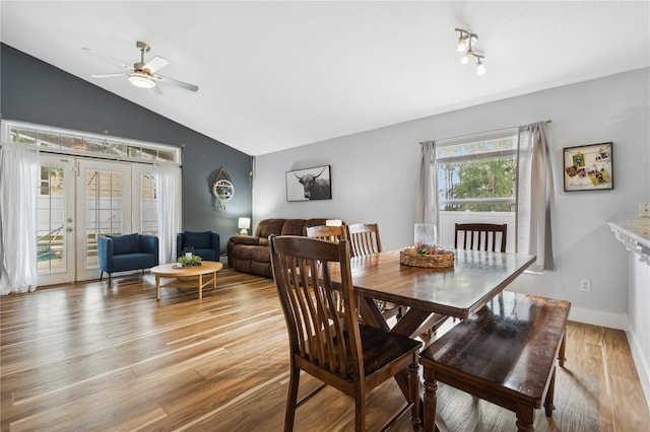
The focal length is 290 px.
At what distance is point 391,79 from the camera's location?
3285 mm

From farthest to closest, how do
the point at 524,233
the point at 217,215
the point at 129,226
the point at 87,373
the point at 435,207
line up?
the point at 217,215 > the point at 129,226 > the point at 435,207 > the point at 524,233 > the point at 87,373

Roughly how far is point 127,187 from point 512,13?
570 cm

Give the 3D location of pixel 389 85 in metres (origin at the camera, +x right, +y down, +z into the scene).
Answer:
(0.75, -1.52, 3.40)

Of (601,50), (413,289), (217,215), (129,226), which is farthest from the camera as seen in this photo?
(217,215)

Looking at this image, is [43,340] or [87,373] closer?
[87,373]

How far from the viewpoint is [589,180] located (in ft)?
9.18

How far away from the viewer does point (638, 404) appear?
165 centimetres

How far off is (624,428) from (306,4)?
3.47 meters

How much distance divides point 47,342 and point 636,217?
516 centimetres

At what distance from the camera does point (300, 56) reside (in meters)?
3.17

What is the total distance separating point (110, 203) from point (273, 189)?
113 inches

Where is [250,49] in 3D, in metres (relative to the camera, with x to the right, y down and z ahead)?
(-0.82, -1.83, 3.20)

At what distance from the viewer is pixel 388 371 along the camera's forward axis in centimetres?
122

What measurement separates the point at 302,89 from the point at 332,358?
3449 mm

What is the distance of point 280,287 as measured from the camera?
4.33 feet

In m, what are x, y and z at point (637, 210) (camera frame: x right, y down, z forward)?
(2.76, -0.05, 2.58)

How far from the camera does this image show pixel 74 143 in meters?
4.60

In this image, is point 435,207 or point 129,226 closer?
point 435,207

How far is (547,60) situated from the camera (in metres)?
2.63

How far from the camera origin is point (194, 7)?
2.76m

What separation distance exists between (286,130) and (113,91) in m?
2.91

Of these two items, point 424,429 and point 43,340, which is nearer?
point 424,429
